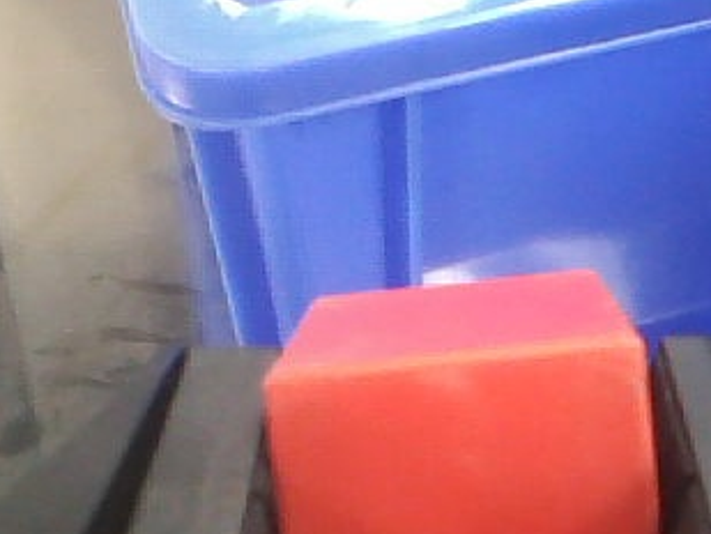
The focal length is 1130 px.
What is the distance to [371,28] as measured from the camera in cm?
20.3

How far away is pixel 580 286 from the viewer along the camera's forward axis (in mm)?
122

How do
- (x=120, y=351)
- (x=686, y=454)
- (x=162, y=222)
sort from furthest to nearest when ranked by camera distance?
(x=162, y=222) → (x=120, y=351) → (x=686, y=454)

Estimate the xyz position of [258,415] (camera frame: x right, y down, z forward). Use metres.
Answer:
(-0.009, 0.013, 0.106)

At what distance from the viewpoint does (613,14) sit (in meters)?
0.213

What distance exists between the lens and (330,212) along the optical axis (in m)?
0.252

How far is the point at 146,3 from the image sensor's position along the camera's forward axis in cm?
20.6

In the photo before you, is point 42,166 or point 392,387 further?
point 42,166

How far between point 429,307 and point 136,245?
0.952 feet

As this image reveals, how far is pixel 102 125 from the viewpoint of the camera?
442 mm

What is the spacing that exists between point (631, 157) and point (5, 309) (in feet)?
0.711

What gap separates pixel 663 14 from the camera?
0.710 feet

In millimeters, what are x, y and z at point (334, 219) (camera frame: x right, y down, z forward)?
(-5, -10, 254)

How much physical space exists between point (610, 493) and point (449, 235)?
0.165 metres

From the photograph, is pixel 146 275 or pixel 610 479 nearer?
pixel 610 479

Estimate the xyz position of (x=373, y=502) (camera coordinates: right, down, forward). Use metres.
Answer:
(0.002, 0.020, 0.103)

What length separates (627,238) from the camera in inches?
11.18

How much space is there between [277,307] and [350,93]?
9.0 centimetres

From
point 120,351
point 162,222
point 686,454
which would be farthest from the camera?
point 162,222

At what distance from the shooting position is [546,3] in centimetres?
20.9

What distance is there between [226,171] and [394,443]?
16.6 centimetres

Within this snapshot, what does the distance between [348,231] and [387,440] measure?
0.518 ft

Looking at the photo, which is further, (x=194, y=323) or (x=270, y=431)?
(x=194, y=323)
